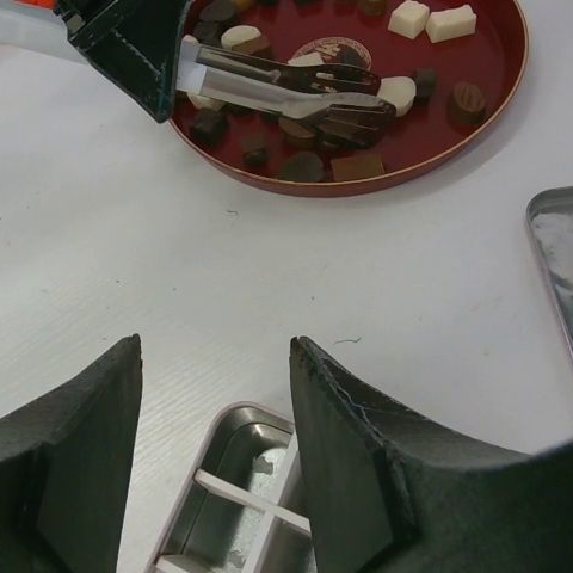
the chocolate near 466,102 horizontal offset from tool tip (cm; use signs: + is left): -18.7
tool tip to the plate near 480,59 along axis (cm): 33.0
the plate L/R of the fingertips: right
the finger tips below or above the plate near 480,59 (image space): below
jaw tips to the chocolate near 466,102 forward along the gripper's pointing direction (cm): 27.2
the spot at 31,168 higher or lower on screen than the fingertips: higher
